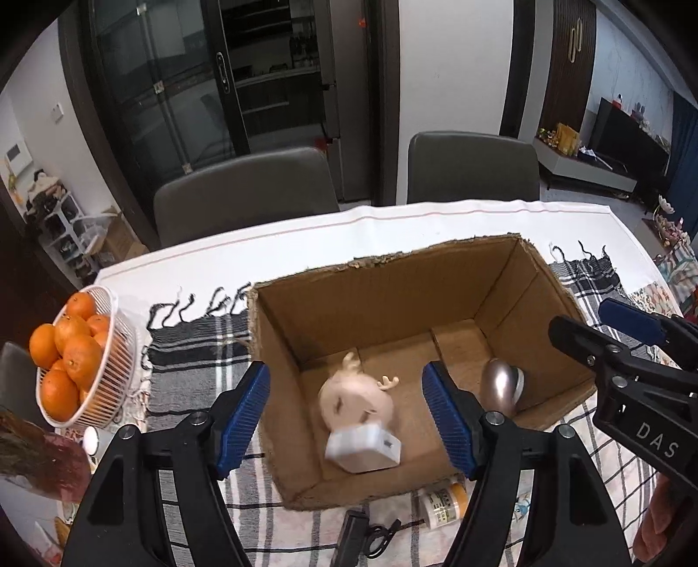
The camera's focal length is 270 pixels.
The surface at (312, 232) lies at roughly 0.444 m from the camera.
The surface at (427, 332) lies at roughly 0.307 m from the camera.
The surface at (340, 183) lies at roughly 1.564 m from the camera.
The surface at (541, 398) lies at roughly 0.201 m from the camera.
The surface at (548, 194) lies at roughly 1.758 m from the camera.
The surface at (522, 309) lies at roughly 0.220 m from the camera.
